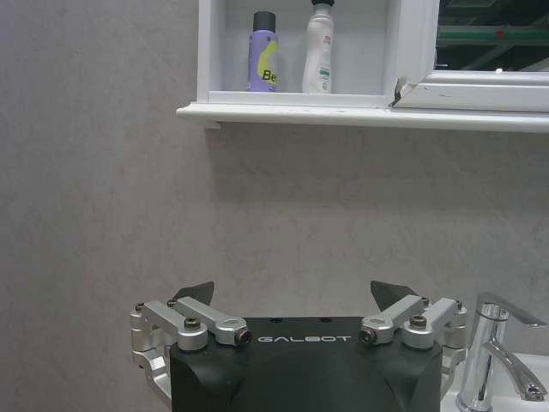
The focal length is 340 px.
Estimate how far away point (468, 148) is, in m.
0.560
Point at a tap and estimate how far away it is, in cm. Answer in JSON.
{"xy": [494, 309], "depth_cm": 49.2}
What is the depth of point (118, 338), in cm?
66.4
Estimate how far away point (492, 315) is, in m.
0.493
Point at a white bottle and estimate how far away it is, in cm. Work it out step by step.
Location: (317, 76)
Opposite edges: (307, 46), (331, 47)
Apparent size = √((331 − 307)² + (47 − 46)²) = 24 px
Real size ≈ 3.6 cm
Distance = focal length × real size ÷ apparent size = 340 × 3.6 ÷ 24 = 51.0 cm
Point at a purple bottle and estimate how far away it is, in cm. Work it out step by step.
Location: (262, 64)
Opposite edges: (250, 51), (277, 51)
Apparent size = 277 − 250 = 27 px
Real size ≈ 4.3 cm
Distance = focal length × real size ÷ apparent size = 340 × 4.3 ÷ 27 = 54.1 cm
